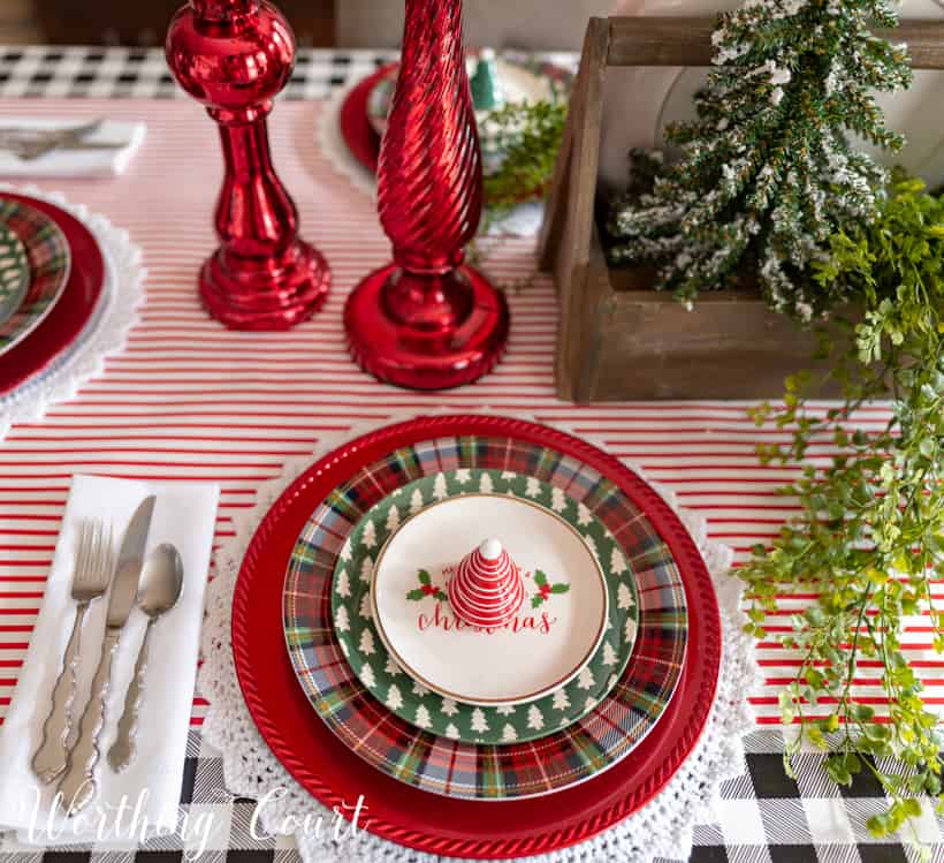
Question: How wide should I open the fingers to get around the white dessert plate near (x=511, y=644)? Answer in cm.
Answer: ~16.0 cm.

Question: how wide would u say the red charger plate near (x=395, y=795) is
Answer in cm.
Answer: ~31.5 cm.

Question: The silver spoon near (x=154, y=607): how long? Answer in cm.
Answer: ~16.4 cm.

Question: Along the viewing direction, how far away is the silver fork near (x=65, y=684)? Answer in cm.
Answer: ~86.1 cm.

